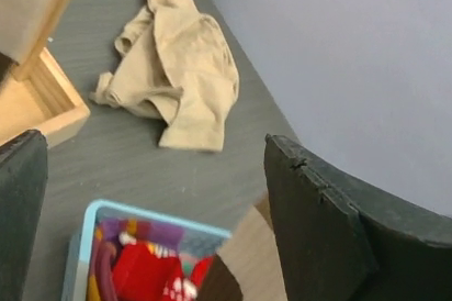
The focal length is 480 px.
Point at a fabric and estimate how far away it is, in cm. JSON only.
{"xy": [173, 82], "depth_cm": 67.6}
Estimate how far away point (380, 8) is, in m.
0.748
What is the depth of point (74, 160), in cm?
58.4
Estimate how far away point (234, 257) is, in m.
0.254
